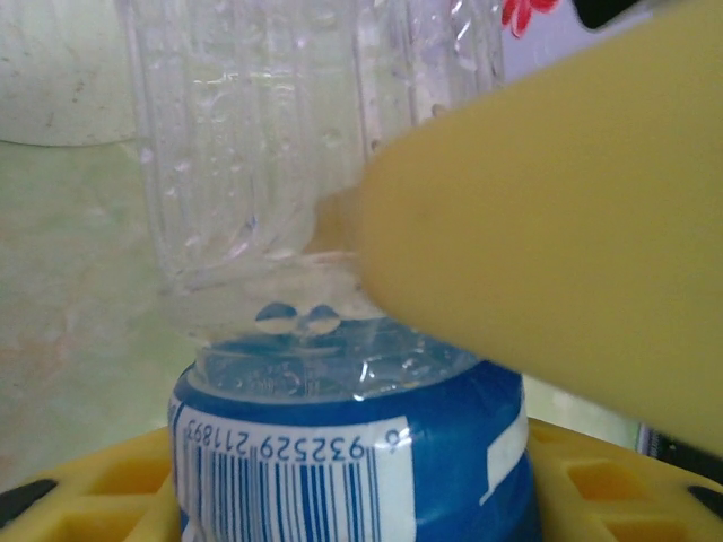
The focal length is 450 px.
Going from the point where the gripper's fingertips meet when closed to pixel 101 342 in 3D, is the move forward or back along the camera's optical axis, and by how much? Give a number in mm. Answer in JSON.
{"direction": "forward", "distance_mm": 129}

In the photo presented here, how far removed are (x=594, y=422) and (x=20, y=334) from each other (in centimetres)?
39.6

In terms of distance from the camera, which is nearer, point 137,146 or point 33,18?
point 33,18

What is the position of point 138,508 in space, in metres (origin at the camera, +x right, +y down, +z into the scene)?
(-0.029, 0.031, 0.058)

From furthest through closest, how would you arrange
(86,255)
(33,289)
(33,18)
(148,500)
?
(86,255)
(33,289)
(33,18)
(148,500)

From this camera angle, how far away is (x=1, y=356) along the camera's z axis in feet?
0.664

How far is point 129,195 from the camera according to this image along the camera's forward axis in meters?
0.275

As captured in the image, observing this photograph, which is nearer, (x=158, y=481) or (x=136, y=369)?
(x=158, y=481)

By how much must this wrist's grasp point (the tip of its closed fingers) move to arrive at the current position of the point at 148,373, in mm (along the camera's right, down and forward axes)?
(-111, 23, 132)

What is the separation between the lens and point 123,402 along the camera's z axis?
215mm

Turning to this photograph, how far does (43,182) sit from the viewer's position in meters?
0.254

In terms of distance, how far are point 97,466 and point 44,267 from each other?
0.209 meters

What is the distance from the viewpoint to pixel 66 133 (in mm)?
263

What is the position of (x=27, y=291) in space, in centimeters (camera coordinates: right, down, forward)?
(-16.8, 1.1, 22.1)

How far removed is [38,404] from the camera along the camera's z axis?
0.199 meters

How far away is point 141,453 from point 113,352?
0.585ft

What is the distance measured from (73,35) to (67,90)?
0.035m

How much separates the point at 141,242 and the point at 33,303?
0.210ft

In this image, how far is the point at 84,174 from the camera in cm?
26.9

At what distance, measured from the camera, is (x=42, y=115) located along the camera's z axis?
0.246 m

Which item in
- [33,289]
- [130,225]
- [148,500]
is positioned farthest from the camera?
[130,225]

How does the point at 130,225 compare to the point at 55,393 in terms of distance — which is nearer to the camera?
the point at 55,393

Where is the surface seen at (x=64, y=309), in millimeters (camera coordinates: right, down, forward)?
(-152, 20, 225)

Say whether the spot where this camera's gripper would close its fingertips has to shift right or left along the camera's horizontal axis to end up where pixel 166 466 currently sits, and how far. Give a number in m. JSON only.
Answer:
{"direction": "left", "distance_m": 0.032}

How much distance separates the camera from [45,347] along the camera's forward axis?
212mm

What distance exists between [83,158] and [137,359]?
137 mm

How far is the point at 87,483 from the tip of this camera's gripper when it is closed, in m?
0.052
